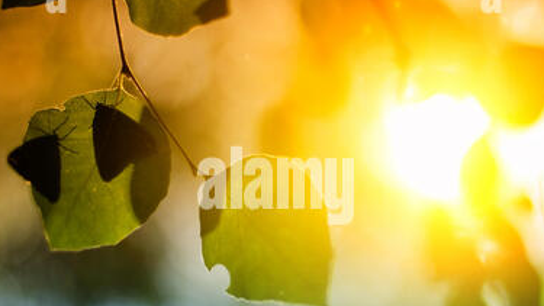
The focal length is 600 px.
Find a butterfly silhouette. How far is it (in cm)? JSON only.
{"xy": [41, 163], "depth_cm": 18.6}
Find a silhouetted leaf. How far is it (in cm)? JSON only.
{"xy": [83, 180], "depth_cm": 19.0}
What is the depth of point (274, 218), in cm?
18.9
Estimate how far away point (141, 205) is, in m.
0.186
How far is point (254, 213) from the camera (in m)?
0.193
